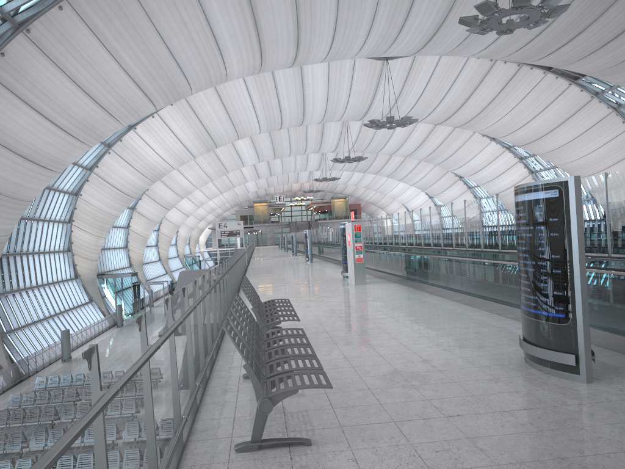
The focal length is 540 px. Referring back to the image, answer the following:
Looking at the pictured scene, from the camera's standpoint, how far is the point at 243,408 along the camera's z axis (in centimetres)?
476

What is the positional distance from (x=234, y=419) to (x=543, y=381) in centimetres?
286

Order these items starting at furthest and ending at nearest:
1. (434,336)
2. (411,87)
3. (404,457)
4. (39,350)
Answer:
(411,87) > (39,350) > (434,336) > (404,457)

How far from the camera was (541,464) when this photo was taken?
3.31m

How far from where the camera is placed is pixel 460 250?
14.0 meters

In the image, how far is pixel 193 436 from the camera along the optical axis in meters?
4.12

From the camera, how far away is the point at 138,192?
151 feet

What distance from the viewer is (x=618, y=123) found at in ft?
145

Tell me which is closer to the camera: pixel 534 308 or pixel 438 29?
pixel 534 308

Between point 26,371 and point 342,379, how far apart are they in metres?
28.1

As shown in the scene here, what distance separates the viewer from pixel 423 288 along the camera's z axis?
12939 millimetres

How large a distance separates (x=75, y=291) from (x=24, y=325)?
10.6 meters

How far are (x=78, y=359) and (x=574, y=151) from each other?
52387 mm

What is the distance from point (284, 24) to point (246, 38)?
1.97 meters

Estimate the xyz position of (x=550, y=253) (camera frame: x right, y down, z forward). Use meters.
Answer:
(2.26, 0.18, 5.14)

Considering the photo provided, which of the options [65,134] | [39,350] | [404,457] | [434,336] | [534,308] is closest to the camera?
[404,457]

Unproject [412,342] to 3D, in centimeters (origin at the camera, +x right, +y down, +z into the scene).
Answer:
(131, 142, 712)

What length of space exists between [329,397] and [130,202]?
44.6m

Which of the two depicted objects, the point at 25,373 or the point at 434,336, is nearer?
the point at 434,336

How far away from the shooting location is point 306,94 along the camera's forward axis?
42.6m

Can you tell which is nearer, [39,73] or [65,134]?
[39,73]

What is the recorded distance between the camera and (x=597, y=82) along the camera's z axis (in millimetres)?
40828

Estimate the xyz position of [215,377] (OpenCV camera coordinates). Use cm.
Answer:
(-106, 156, 589)
